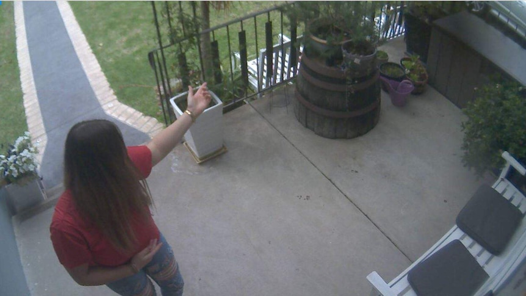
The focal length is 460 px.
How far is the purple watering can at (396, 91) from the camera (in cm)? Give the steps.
Opposite edges: (382, 85), (413, 85)
True span ≈ 25.9 cm
Apparent span = 413 − 382 = 31 px
Distance from the camera = focal length × true span / apparent span = 460 × 25.9 / 31 = 384.3 cm
